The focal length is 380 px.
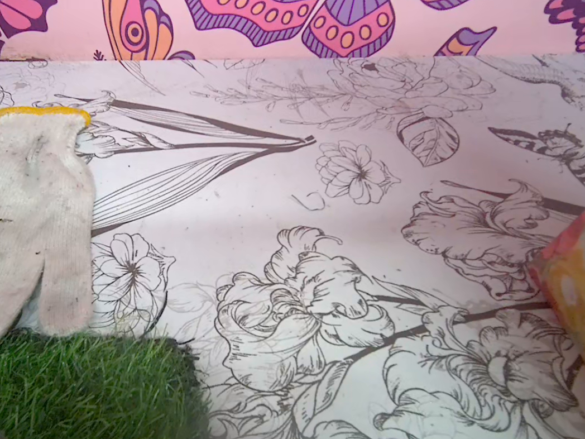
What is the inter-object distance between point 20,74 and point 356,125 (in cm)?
31.2

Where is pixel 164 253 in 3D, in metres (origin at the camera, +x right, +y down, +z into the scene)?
(-0.076, 0.018, 0.212)

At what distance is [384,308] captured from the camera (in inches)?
8.61

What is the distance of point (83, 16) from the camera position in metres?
0.356

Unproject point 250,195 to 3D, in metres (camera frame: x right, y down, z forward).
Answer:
(-0.031, -0.015, 0.259)

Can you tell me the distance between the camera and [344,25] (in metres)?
0.436

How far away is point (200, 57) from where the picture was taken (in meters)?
0.415

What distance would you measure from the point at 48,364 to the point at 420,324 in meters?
0.184

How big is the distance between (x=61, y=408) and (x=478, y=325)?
0.207 metres

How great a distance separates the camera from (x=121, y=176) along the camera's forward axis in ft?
0.813

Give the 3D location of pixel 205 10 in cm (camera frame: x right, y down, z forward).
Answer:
(-9.1, -19.9, 38.7)

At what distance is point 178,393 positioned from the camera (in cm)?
15.1

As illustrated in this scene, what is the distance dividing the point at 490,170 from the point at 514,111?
9.0cm

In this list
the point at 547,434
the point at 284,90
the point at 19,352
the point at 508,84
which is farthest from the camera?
the point at 508,84

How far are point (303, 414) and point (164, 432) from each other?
0.062 metres

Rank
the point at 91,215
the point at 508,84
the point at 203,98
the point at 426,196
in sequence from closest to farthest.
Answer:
the point at 91,215 < the point at 426,196 < the point at 203,98 < the point at 508,84

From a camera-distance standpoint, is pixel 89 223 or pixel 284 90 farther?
pixel 284 90

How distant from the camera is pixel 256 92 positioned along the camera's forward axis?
35.1cm

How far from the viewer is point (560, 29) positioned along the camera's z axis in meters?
0.501

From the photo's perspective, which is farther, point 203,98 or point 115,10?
point 115,10

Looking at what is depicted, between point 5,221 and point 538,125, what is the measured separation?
1.331 ft

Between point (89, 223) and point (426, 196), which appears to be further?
point (426, 196)

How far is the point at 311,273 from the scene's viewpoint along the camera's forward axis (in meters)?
0.224
